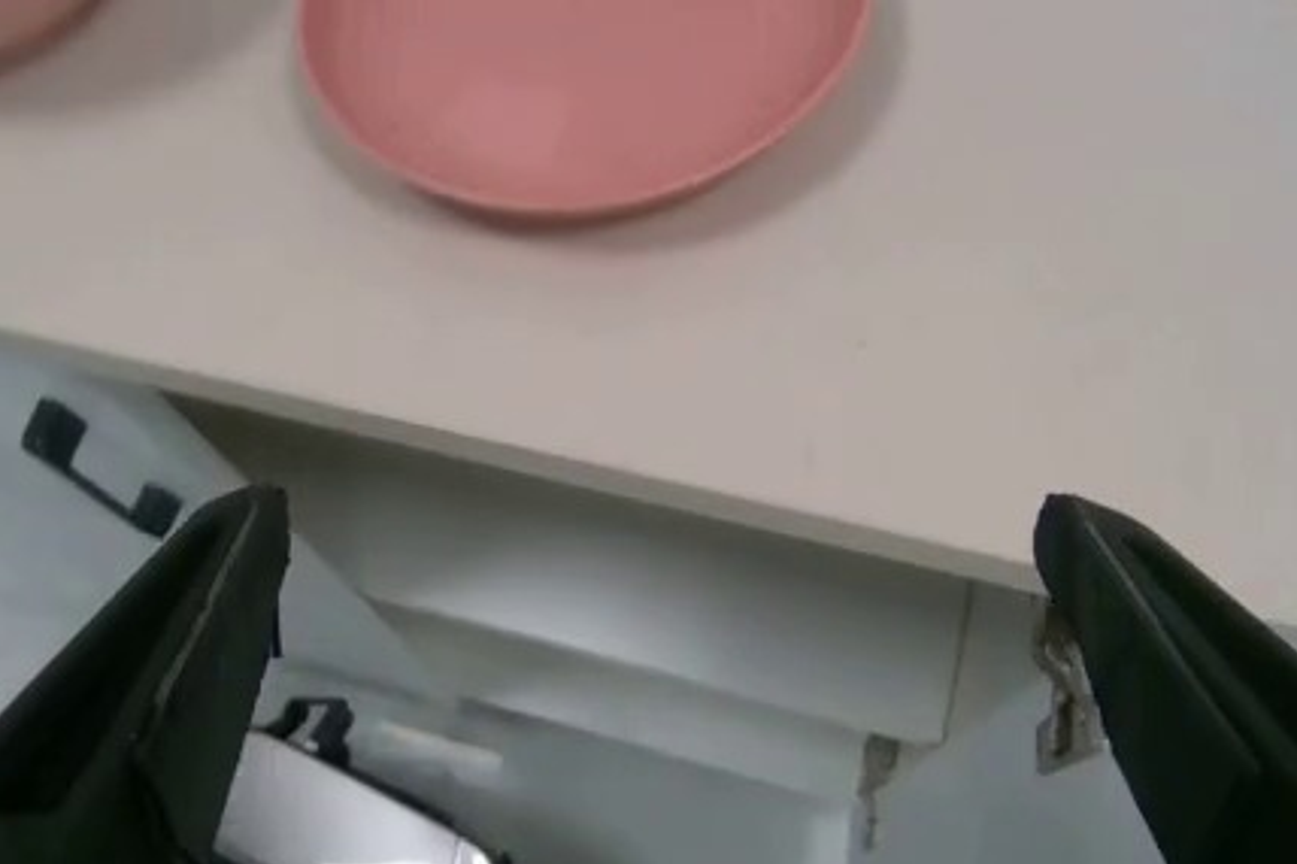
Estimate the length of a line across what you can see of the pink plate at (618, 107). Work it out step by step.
Actual size ≈ 14.7 cm
Endpoints: (325, 107), (813, 107)
Size in pixels = 813 - 325 = 488 px
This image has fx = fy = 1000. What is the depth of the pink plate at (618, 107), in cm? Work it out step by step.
Depth = focal length × actual size / size in pixels = 1000 × 14.7 / 488 = 30.1 cm
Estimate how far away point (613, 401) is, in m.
0.275
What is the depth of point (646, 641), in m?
0.626
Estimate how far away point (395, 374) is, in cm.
28.1
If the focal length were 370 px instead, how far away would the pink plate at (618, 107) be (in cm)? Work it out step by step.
Depth = focal length × actual size / size in pixels = 370 × 14.7 / 488 = 11.1 cm
